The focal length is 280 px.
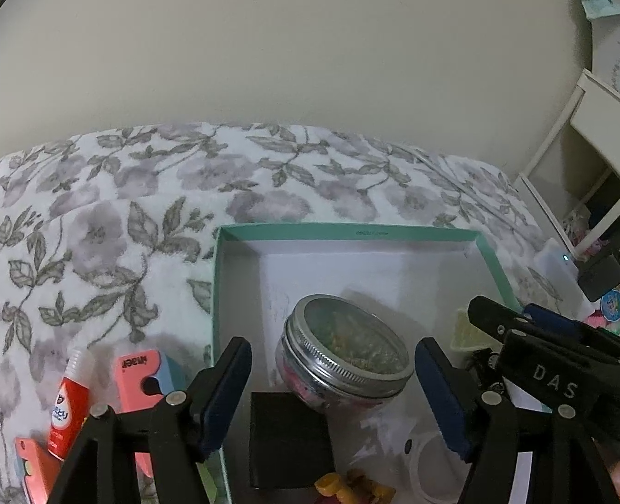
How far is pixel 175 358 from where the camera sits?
15.4 centimetres

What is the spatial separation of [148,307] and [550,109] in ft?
2.126

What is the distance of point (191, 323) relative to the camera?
0.171 meters

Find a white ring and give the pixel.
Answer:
(429, 468)

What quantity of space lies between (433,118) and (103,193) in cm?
43.4

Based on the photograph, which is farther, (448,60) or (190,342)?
(448,60)

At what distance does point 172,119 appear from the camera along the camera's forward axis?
0.318 meters

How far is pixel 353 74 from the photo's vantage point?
31.0 centimetres

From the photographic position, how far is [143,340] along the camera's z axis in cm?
15.6

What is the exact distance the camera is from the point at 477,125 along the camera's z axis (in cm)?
36.9

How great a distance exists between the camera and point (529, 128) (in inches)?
14.40

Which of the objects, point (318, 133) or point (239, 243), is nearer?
point (239, 243)

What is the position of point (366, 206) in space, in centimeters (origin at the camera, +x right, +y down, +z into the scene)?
(5.4, -4.4, 26.8)

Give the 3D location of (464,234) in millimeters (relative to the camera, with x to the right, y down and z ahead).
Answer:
(142, -18, 235)

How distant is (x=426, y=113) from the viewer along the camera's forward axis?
0.354 m

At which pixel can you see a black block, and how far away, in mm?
(289, 441), 112 mm

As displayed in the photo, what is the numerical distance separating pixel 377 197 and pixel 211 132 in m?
0.209

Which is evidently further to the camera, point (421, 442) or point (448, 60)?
point (448, 60)

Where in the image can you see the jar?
[344, 355]

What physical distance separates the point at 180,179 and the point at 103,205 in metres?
0.082

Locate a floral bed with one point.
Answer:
[79,229]
